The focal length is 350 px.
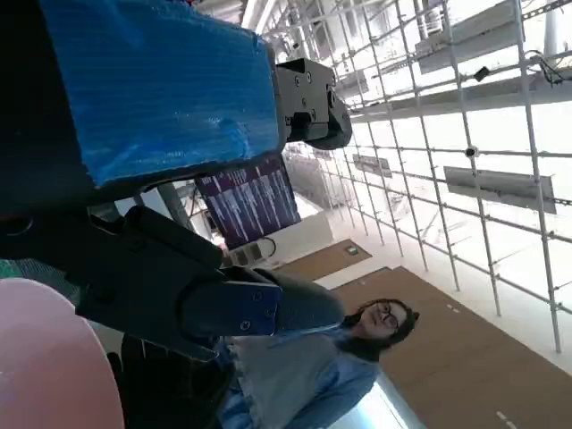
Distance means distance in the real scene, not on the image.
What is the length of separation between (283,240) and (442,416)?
121.09 inches

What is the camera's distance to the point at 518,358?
2.28 m

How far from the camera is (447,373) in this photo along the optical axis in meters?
2.32

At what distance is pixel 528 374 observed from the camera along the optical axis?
2.16m

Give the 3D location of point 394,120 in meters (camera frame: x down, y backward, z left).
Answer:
(-1.082, -3.915, -1.229)

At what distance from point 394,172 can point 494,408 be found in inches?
108.18

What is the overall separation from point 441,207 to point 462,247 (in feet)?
1.46

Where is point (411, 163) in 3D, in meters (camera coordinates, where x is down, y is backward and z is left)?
(-0.595, -3.874, -1.404)

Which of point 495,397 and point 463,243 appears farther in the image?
point 463,243

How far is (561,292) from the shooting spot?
2.57 metres

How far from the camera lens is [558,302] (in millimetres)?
2593

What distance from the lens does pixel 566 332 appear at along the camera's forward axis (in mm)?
2404

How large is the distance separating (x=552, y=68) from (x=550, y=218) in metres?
1.04

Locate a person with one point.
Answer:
[295, 366]

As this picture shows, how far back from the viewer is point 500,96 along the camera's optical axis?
2.54 metres

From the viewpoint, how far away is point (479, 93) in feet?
8.90
